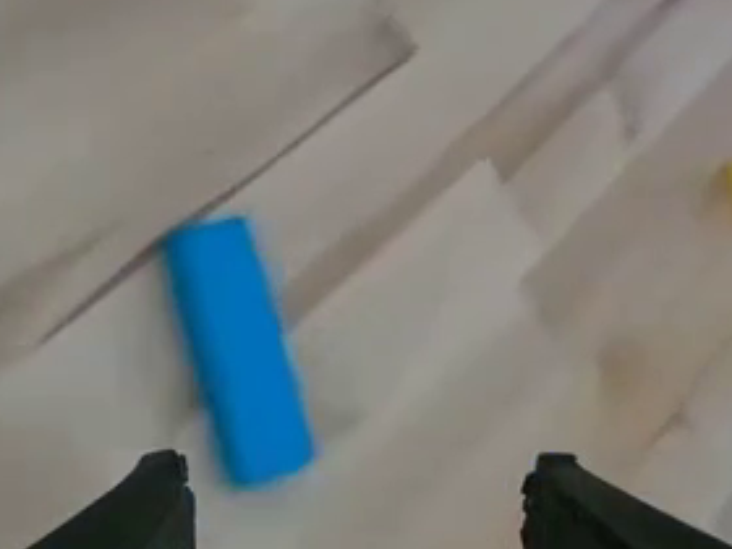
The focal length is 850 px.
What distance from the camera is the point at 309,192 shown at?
0.277 meters

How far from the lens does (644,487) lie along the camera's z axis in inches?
13.16

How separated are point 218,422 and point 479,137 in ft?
0.488

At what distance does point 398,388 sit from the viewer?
0.282 metres

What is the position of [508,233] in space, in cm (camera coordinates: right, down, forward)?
(5.1, -1.4, 31.9)

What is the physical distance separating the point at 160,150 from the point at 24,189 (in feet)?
0.140

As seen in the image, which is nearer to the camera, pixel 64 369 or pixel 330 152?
pixel 64 369

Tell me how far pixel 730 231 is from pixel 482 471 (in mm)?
174

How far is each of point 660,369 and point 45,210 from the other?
0.245 metres

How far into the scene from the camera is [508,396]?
0.306 metres

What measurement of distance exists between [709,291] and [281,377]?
21.6 centimetres

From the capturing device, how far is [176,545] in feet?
0.282

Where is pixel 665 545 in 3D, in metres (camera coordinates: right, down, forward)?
(0.028, 0.025, 0.080)

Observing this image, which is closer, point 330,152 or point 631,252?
point 330,152

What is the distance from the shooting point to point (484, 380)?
11.87 inches

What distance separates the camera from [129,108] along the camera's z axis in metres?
0.249

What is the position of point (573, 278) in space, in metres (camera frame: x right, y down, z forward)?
(0.078, 0.002, 0.333)

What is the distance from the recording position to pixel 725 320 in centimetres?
37.6

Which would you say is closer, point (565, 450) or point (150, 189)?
point (150, 189)

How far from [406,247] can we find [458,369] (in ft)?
0.152

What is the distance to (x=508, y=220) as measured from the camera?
32.0 centimetres

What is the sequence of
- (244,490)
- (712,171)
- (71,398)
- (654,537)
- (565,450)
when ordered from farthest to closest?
(712,171) > (565,450) > (244,490) > (71,398) > (654,537)

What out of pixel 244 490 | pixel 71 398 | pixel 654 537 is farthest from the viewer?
pixel 244 490
